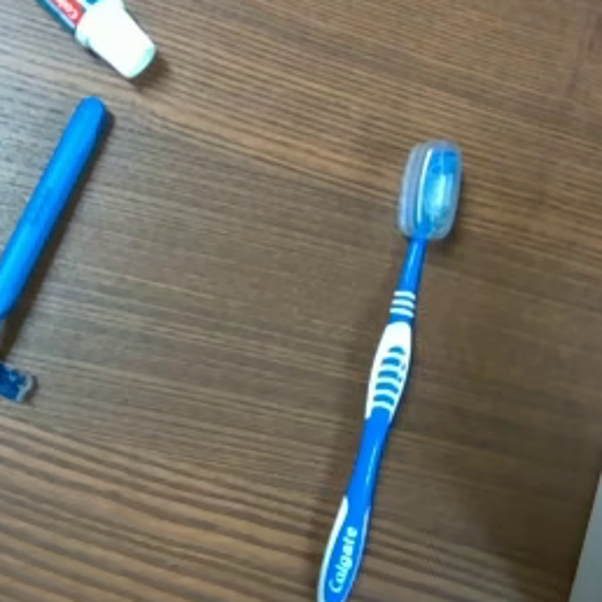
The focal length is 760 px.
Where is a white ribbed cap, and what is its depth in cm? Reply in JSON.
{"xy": [108, 33], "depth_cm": 26.7}
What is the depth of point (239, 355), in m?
0.292
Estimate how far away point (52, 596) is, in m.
0.286
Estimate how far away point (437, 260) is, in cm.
29.9
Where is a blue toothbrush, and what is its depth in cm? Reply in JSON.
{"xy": [435, 166], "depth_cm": 27.6}
